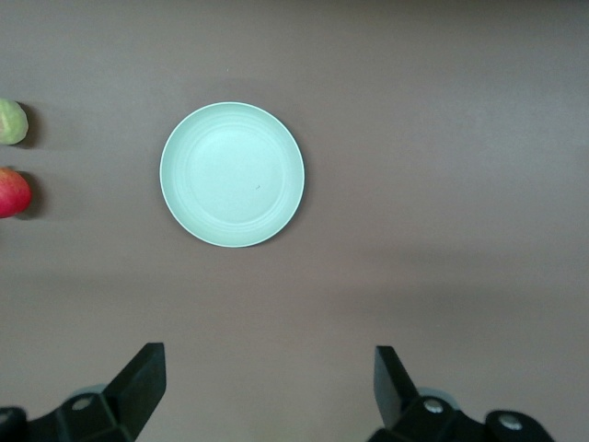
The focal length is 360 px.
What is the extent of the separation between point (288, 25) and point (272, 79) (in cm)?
8.4

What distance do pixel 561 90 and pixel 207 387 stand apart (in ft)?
2.546

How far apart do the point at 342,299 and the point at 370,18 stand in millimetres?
453

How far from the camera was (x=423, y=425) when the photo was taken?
0.096 m

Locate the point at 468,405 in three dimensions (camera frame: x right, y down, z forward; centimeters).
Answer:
(31.5, 33.5, 64.5)

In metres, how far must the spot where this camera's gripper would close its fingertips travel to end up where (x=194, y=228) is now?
0.447

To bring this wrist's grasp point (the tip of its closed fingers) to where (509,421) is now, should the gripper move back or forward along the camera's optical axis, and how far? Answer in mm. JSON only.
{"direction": "back", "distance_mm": 69}

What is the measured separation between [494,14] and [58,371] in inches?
37.18

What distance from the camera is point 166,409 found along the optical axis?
0.646 metres

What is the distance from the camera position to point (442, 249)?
60.1 centimetres

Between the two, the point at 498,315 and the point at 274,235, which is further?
the point at 498,315

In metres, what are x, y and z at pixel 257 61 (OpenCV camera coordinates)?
(-0.062, -0.251, 0.553)

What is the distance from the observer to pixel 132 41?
0.548 m

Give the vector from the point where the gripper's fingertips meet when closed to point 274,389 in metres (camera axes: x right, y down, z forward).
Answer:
(-0.029, 0.242, 0.476)

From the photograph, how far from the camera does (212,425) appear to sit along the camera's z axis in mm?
651

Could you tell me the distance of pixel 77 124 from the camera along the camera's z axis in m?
0.568

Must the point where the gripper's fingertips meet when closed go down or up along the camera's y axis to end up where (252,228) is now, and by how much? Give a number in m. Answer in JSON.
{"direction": "up", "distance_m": 0.049}

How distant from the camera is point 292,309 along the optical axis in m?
0.616

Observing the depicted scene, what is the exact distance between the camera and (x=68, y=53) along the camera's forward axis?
0.550 meters

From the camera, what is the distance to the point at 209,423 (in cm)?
65.0

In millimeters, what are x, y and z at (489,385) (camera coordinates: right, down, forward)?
(348, 295, 639)

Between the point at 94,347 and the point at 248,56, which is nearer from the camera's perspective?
the point at 248,56

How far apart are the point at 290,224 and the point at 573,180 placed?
0.475 m

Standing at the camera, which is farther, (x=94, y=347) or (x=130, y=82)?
(x=94, y=347)

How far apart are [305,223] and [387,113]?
220 millimetres
